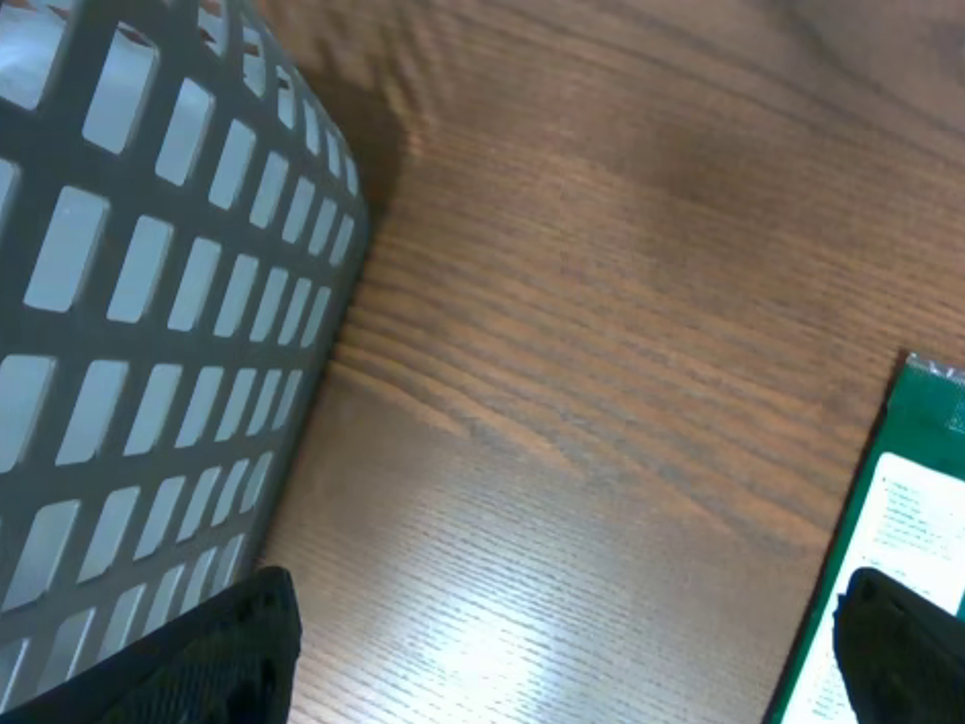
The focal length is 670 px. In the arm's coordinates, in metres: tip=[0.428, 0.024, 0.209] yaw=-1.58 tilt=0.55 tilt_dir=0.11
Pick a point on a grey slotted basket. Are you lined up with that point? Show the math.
Grey slotted basket: pixel (135, 262)
Where the gripper would land: (594, 481)
Gap right in the picture ≈ -0.108 m
Gap up in the picture ≈ 0.063 m
Picture right, in the arm's axes = (cos(yaw), sin(yaw)) = (cos(-1.58), sin(-1.58)) = (-0.009, -1.000)
Picture up, in the arm's axes = (-sin(yaw), cos(yaw)) = (1.000, -0.009)
Move = gap right · picture right + gap up · picture up = -0.108 · (-0.009, -1.000) + 0.063 · (1.000, -0.009) = (0.064, 0.107) m
New position = tip + move = (0.428, 0.024) + (0.064, 0.107) = (0.492, 0.131) m
Distance to move = √(0.064² + 0.107²) = 0.125 m
Lined up (within 0.02 m)? 0.125 ≥ 0.02, so no
